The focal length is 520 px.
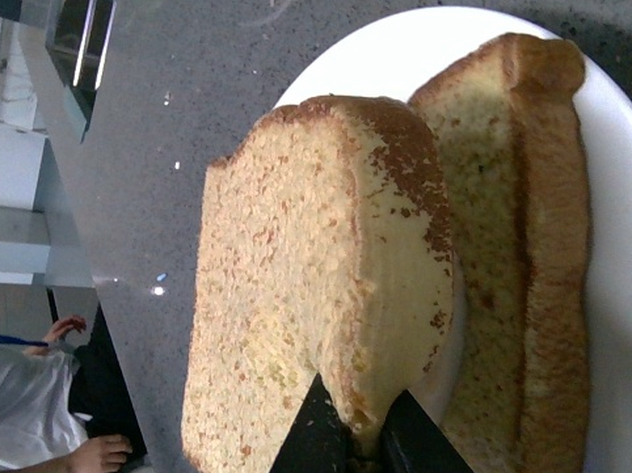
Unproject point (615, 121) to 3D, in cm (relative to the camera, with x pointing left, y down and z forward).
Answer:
(-6.0, -2.3, 10.7)

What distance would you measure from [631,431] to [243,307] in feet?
0.311

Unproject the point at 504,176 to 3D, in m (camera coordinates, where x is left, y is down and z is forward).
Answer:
(-0.040, -0.013, 0.113)

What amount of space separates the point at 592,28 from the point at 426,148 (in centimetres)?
8.8

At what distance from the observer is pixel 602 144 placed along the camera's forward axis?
10.9 centimetres

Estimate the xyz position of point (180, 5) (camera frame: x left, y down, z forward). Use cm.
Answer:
(11.3, -19.1, 43.4)

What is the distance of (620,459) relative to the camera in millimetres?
105

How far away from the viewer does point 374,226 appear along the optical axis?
0.082m

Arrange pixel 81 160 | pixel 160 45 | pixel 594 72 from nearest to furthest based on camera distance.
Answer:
pixel 594 72
pixel 160 45
pixel 81 160

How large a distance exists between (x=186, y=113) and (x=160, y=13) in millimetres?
143

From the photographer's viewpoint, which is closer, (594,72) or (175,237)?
(594,72)

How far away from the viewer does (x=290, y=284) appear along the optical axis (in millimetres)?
113

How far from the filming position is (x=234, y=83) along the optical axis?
0.332 m

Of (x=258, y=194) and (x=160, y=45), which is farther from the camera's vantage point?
(x=160, y=45)

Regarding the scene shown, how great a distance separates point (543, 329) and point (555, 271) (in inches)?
0.47

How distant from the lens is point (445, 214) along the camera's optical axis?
0.285 feet

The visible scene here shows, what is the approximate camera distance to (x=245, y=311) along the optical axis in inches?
5.64

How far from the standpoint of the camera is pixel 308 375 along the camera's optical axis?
0.102 m

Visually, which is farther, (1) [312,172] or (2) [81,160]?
(2) [81,160]

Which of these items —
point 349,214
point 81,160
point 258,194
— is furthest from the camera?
point 81,160

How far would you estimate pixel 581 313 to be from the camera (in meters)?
0.111

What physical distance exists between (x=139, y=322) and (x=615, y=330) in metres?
0.407

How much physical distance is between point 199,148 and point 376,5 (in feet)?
0.605
